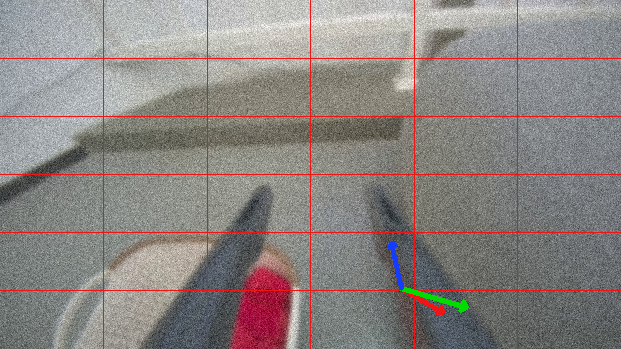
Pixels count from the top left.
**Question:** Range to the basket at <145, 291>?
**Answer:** 38.4 centimetres

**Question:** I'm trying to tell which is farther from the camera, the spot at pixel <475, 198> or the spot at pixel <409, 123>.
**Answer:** the spot at pixel <409, 123>

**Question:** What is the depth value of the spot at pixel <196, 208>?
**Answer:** 56.1 centimetres

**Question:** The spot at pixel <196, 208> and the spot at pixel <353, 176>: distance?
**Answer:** 38.1 centimetres

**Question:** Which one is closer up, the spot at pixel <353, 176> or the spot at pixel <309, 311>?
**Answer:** the spot at pixel <309, 311>

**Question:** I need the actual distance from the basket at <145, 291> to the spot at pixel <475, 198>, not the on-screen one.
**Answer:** 48.3 centimetres

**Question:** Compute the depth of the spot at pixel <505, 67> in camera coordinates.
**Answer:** 21.9 centimetres

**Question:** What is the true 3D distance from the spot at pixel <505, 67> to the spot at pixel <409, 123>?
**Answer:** 15.0 centimetres

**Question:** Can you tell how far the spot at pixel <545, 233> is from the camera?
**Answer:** 13.9 centimetres

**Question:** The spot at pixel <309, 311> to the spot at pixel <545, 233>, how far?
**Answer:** 34.6 centimetres

